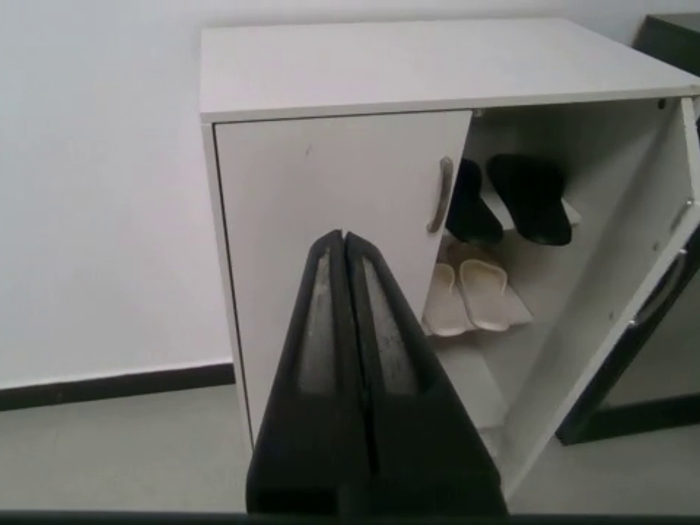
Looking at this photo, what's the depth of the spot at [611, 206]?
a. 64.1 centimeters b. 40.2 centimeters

a. 64.1 centimeters

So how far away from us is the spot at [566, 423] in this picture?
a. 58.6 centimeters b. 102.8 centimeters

b. 102.8 centimeters

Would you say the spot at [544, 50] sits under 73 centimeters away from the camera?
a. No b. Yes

b. Yes

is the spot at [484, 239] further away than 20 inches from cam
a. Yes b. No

a. Yes

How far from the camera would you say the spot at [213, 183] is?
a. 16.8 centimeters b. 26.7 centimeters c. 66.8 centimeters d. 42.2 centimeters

d. 42.2 centimeters

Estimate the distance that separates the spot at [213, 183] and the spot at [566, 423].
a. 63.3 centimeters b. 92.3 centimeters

b. 92.3 centimeters

